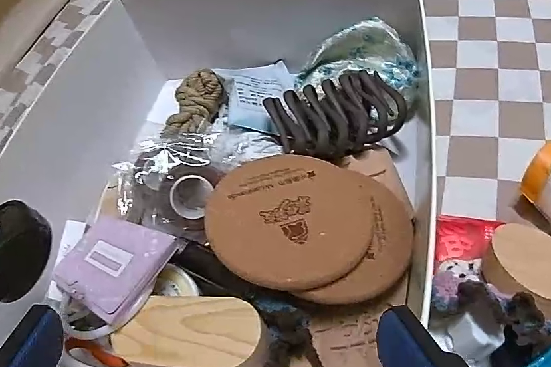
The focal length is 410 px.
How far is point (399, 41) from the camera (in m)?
0.28
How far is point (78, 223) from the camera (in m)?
0.31
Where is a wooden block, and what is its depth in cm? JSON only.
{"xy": [179, 337], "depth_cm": 21.4}
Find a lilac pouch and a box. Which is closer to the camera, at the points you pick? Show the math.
Lilac pouch: at (112, 268), depth ~ 25.6 cm
Box: at (242, 16), depth ~ 33.3 cm
Comparison: 25.6 < 33.3
Answer: lilac pouch
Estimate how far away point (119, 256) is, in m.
0.26
